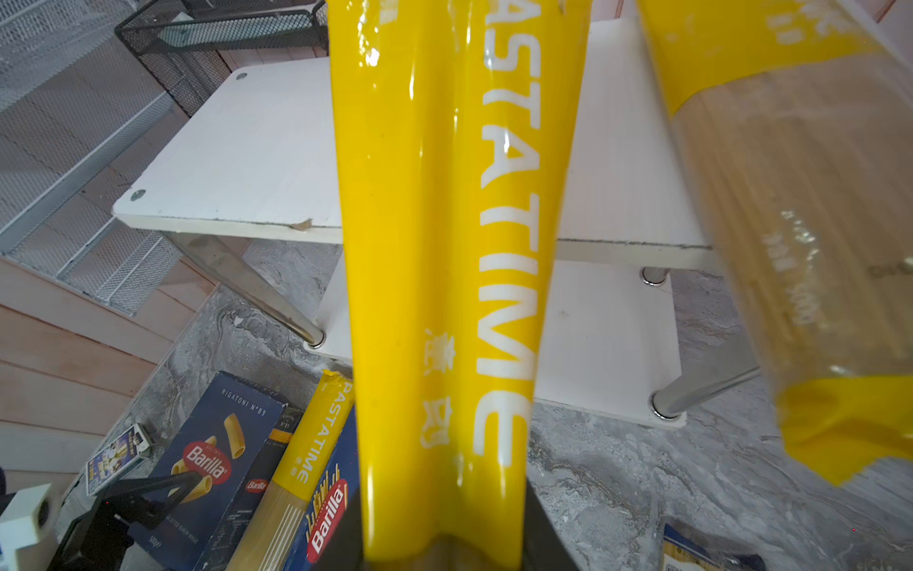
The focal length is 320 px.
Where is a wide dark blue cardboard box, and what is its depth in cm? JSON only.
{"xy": [229, 443], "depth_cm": 43.4}
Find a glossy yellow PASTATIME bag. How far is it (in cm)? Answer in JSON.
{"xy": [458, 76], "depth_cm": 6.6}
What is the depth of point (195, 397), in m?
0.558
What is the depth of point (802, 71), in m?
0.135
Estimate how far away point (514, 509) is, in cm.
6.3
